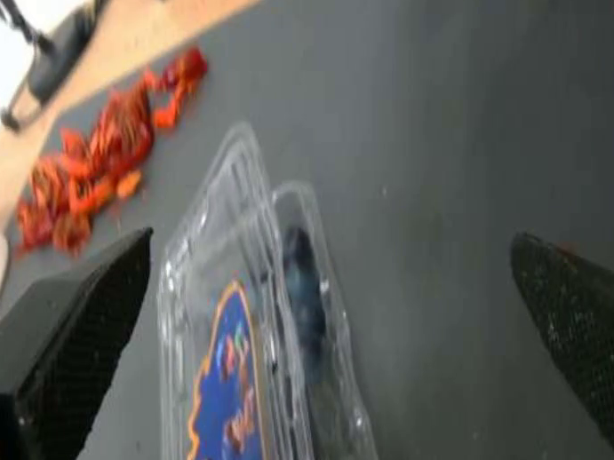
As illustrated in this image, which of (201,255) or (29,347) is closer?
(29,347)

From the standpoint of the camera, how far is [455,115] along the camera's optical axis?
24.2 cm

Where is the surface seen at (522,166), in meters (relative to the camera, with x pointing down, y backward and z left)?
(-0.023, -0.209, -0.103)

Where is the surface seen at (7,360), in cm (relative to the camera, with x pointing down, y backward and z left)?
(1.7, -7.3, 5.1)

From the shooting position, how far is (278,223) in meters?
0.28

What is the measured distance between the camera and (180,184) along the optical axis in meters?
0.37

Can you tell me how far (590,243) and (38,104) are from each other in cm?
84.8

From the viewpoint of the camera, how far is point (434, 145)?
0.24 m

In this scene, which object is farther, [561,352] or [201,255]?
[201,255]

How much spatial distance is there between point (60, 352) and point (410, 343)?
0.529 feet

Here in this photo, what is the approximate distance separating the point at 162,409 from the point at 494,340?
20.5 centimetres

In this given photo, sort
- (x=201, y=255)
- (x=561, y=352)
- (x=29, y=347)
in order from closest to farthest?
(x=29, y=347)
(x=561, y=352)
(x=201, y=255)

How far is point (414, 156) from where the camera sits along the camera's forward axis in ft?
0.81

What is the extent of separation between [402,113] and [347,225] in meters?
0.06

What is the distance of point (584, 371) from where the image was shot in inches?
3.74

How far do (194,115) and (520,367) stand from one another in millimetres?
325

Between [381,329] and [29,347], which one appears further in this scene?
[381,329]

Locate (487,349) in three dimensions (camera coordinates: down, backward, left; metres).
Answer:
(0.038, -0.186, -0.076)

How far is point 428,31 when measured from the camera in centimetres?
27.9

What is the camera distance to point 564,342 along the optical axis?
10.2 centimetres

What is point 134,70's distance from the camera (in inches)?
21.55

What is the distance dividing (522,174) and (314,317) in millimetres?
117

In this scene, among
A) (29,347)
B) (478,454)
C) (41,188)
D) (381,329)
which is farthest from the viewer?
(41,188)
